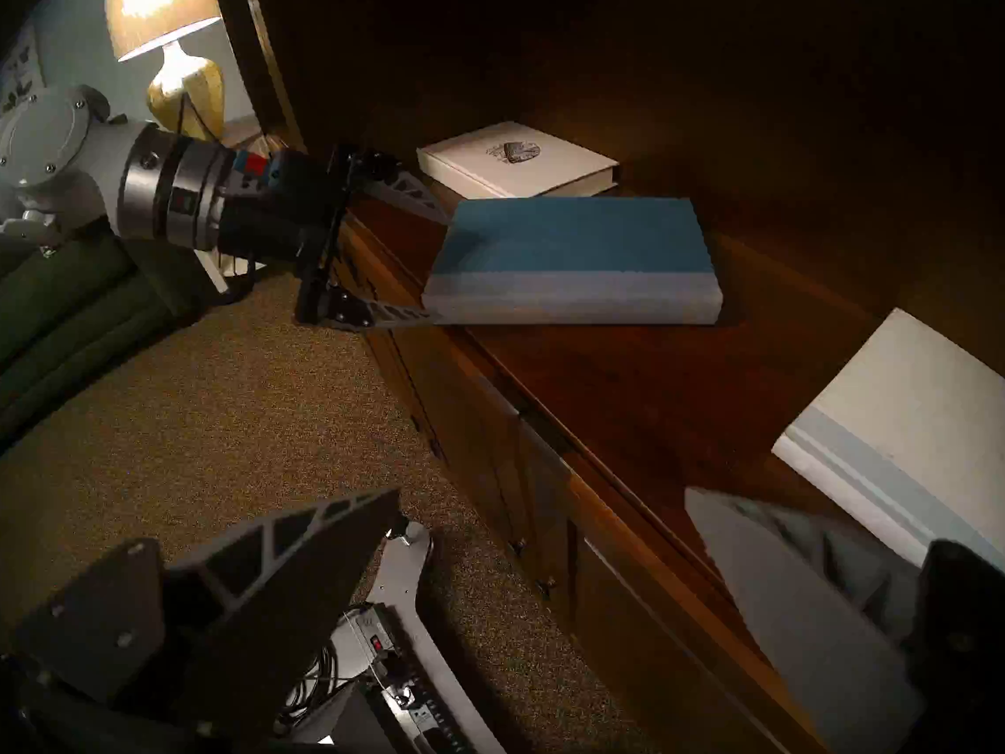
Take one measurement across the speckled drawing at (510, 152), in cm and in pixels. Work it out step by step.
Real span ≈ 6.8 cm
Edge pixels: (488, 153), (540, 151)
Span in the image = sqrt((540 - 488)^2 + (153 - 151)^2) = 52 px
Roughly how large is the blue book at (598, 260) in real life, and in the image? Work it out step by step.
Real span ≈ 23.8 cm
Edge pixels: (436, 260), (710, 260)
Span in the image = 710 - 436 = 274 px
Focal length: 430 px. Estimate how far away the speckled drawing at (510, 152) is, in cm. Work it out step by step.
Depth = focal length * real span / span in the image = 430 * 6.8 / 52 = 56.2 cm
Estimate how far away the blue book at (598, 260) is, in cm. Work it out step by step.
Depth = focal length * real span / span in the image = 430 * 23.8 / 274 = 37.4 cm
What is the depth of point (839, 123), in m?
0.289
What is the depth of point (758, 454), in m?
0.267
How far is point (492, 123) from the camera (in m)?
0.614
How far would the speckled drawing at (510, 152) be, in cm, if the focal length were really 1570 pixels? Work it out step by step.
Depth = focal length * real span / span in the image = 1570 * 6.8 / 52 = 205.3 cm
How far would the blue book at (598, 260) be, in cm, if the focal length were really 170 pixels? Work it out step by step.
Depth = focal length * real span / span in the image = 170 * 23.8 / 274 = 14.8 cm
